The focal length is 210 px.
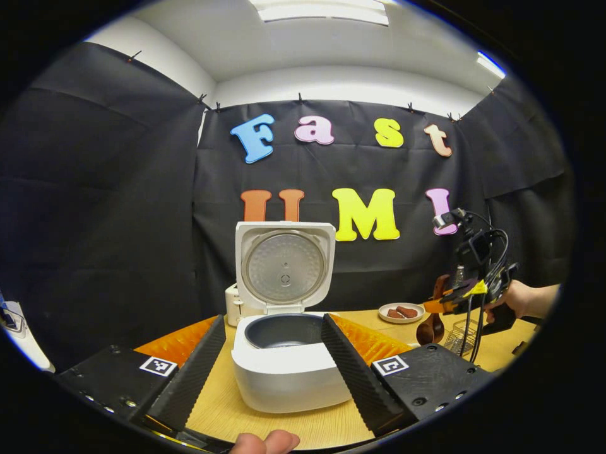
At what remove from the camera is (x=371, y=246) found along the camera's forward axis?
0.941 metres

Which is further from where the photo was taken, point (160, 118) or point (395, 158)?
point (395, 158)

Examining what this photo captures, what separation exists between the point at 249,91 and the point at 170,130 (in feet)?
3.874

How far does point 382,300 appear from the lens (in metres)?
0.907

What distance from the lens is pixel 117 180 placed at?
1.641ft

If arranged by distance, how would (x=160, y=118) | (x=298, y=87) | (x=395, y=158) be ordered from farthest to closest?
(x=298, y=87) → (x=395, y=158) → (x=160, y=118)

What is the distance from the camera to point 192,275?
86.2cm

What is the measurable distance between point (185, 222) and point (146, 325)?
1.955ft

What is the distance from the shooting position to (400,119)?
993 mm

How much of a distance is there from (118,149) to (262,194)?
0.724 metres

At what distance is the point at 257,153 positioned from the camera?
0.983 meters

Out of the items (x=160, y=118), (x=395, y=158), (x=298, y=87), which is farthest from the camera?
(x=298, y=87)

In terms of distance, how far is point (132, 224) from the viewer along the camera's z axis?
0.579 m

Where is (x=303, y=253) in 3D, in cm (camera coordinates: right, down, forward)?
(0.3, 6.7, 45.5)

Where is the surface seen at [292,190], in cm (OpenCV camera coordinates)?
(-4.8, -20.0, 96.5)

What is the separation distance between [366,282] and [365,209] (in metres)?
0.399

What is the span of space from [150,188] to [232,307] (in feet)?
2.127

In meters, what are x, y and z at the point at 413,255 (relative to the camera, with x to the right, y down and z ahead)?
(0.579, 0.164, 0.926)

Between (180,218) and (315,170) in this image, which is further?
(315,170)

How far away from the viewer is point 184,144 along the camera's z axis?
82.5 cm

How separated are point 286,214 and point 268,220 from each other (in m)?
0.092

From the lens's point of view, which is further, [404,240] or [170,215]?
[404,240]

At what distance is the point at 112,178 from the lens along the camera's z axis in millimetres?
475
